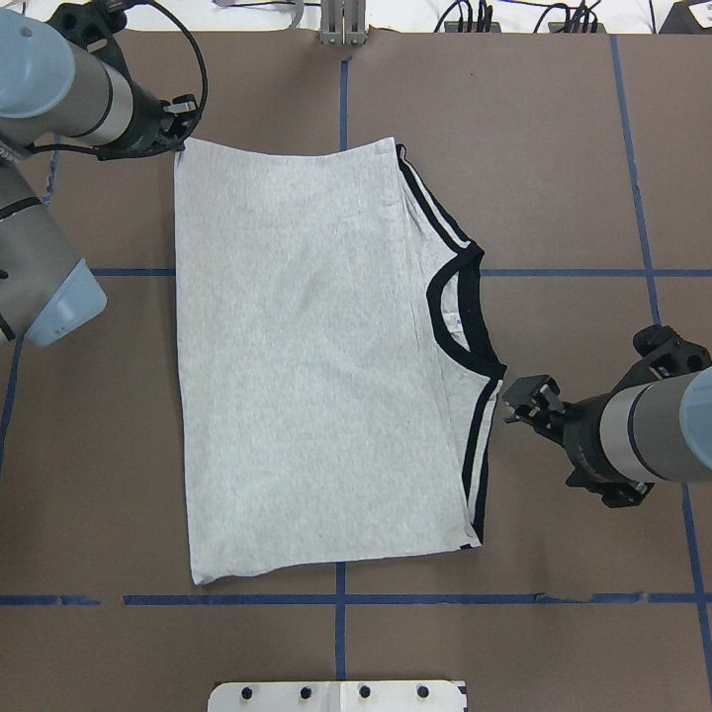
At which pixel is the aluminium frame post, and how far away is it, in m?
(342, 22), 0.991 m
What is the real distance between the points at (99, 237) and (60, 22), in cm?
32.9
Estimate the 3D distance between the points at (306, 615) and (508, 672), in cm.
22.4
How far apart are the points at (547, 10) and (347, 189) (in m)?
0.554
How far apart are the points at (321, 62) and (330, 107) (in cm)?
8.4
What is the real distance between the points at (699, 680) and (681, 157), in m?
0.674
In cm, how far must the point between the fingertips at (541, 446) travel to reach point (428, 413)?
15.1
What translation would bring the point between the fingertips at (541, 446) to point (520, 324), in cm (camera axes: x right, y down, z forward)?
1.4, -13.3, 15.6
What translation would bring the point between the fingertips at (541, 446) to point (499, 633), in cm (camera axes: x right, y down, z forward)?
-3.8, 20.5, 2.5
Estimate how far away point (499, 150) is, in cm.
97.4
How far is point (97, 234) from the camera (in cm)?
91.5
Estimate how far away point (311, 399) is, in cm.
83.2
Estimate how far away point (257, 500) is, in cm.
78.3
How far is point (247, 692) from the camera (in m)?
0.708
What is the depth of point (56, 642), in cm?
73.8
